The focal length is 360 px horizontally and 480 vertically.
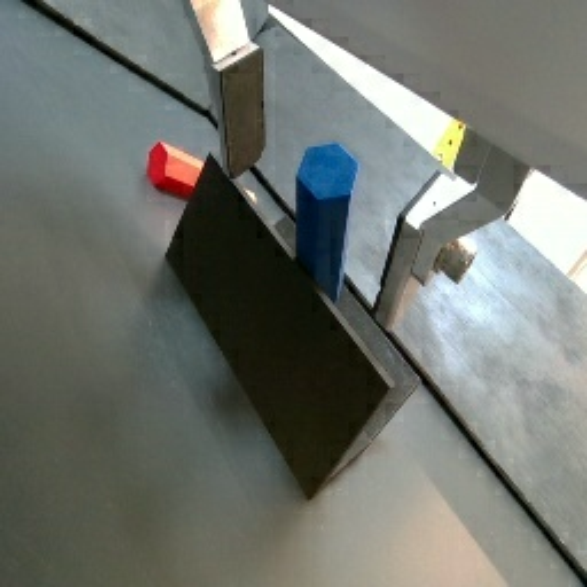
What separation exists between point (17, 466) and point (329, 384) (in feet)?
0.323

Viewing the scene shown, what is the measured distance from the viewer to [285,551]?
12.0cm

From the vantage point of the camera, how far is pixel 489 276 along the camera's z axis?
0.387m

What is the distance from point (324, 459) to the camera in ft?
0.462

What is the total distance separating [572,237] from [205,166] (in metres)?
0.517

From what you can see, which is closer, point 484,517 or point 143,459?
point 143,459

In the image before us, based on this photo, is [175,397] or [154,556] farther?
[175,397]

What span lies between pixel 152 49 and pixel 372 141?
0.933 ft

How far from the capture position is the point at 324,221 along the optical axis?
0.131 m

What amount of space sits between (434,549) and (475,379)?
197mm

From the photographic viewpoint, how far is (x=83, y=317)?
0.423 feet

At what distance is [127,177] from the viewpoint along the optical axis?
224 mm

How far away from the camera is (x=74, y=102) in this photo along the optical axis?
0.247m

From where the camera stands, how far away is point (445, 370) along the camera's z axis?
343mm

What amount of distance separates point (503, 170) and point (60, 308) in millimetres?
141

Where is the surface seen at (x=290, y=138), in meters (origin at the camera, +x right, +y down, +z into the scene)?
(0.005, -0.159, 0.482)

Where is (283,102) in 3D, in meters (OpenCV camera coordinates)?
(-0.005, -0.209, 0.513)

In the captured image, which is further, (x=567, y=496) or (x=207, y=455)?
(x=567, y=496)

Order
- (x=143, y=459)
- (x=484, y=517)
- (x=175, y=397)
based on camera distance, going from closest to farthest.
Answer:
1. (x=143, y=459)
2. (x=175, y=397)
3. (x=484, y=517)

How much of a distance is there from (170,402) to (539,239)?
54.8 centimetres

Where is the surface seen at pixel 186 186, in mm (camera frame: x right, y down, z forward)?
(-71, -58, 254)

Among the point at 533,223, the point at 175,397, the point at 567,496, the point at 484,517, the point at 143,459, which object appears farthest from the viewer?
the point at 533,223

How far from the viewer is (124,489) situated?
99 mm
